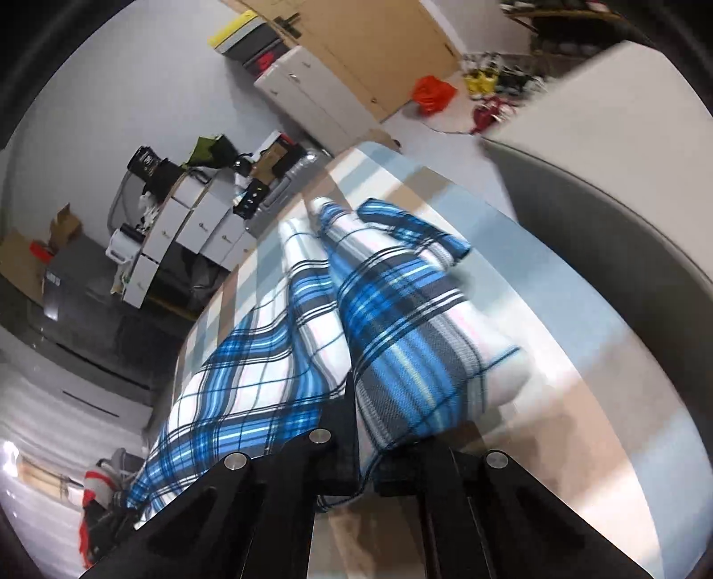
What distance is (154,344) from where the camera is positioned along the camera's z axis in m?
1.553

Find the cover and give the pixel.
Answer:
(557, 356)

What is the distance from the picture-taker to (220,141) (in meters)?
1.085

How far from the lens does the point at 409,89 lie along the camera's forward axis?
51.56 inches

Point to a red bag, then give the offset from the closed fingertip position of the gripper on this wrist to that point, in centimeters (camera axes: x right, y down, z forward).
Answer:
[432,91], offset (35.6, -117.0, 96.2)

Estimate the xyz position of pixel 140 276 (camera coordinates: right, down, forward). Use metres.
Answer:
(-1.296, -0.177, 1.196)

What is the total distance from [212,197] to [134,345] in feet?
4.336

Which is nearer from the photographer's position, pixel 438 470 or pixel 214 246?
pixel 438 470

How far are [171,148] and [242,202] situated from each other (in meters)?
0.789

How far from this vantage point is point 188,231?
1172 millimetres

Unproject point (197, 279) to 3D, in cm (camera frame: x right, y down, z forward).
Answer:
(-103.1, -17.0, 147.2)

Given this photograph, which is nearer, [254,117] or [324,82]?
[324,82]

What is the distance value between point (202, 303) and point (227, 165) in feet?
2.914

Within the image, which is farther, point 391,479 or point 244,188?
point 244,188

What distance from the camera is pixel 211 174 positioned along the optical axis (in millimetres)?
1189

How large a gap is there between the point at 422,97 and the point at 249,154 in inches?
38.46

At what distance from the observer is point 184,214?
111.3cm

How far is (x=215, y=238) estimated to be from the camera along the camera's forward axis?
49.53 inches

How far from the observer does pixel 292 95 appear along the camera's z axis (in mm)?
905
